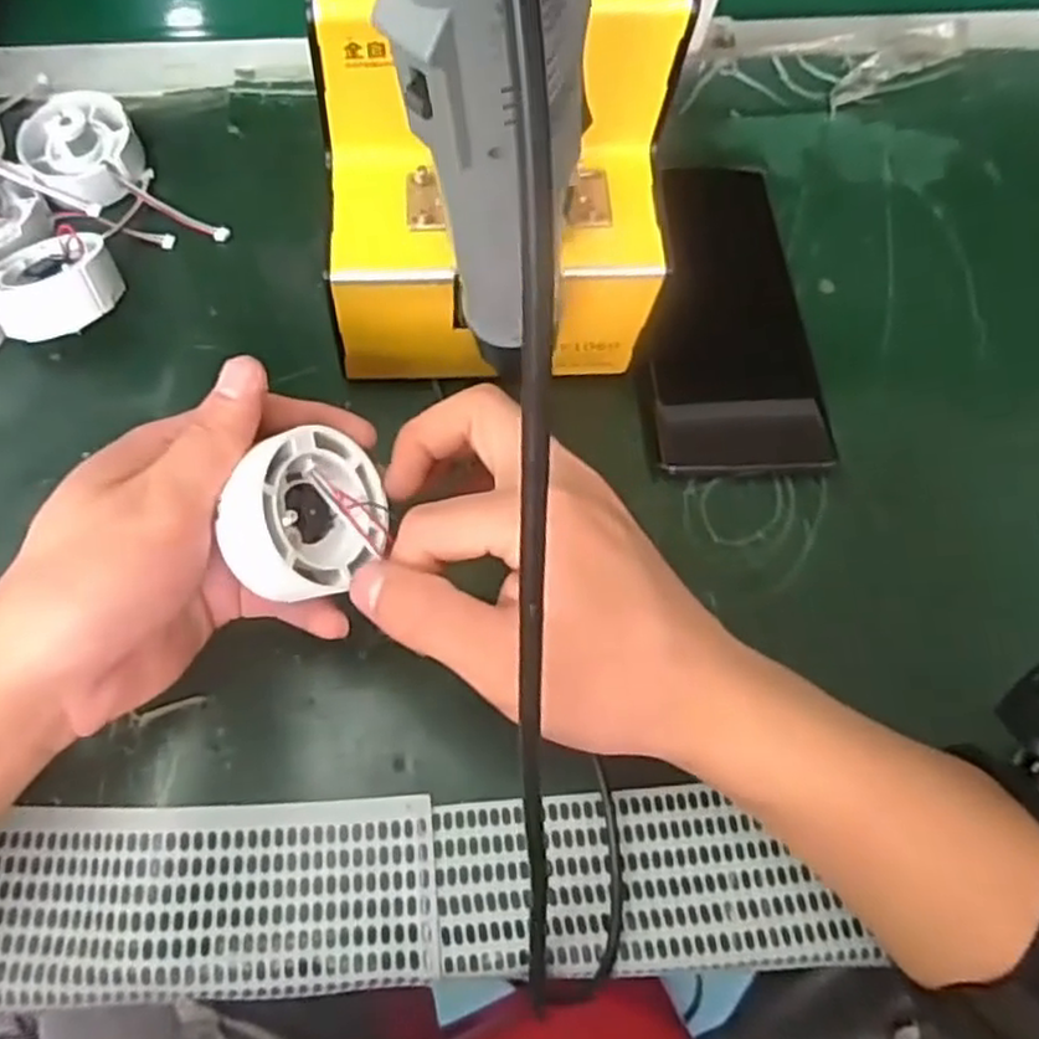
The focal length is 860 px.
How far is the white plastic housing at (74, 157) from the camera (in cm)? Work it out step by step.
Edges: (15, 150), (144, 150)
Real size ≈ 6.2 cm
Size in the image = 144 - 15 = 129 px
Distance = focal length · real size / size in the image = 860 · 6.2 / 129 = 41.3 cm
